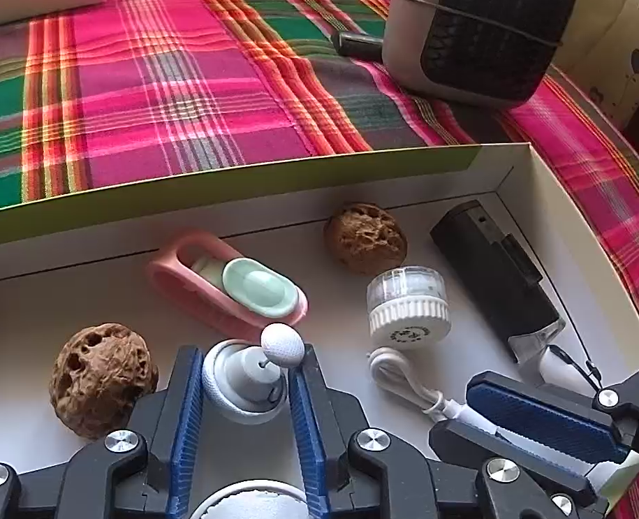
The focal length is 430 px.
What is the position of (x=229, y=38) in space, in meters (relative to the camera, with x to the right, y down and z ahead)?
(-0.051, -0.136, 0.235)

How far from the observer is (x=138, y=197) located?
0.389ft

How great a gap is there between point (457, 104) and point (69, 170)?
0.730 feet

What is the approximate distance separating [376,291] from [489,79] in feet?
0.571

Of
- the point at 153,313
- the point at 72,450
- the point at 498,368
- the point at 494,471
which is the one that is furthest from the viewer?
the point at 498,368

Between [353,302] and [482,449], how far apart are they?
0.225 feet

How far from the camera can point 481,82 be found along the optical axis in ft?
0.763

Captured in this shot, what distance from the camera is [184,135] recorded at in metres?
0.178

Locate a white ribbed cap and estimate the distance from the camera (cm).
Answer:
(408, 309), 12.8 cm

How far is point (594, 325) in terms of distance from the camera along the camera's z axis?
0.549ft

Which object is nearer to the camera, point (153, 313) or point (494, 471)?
point (494, 471)

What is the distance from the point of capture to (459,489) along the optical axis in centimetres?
7.3

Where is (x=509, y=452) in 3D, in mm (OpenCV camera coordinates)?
(54, 52, 102)

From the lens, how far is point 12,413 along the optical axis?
0.321 feet

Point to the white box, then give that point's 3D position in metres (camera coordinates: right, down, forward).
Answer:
(216,186), at (-0.031, -0.023, 0.129)

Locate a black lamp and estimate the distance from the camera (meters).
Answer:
(496,281), 0.155 meters

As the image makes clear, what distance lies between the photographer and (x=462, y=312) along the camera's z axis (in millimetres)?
164

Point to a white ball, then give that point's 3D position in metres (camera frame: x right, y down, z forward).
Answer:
(283, 344), at (-0.009, 0.021, 0.104)

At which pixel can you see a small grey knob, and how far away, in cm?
(241, 382), 10.5 cm

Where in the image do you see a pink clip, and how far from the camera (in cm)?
[230,288], 11.7 cm

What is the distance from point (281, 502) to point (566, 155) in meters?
0.294

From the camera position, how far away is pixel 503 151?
18.1cm
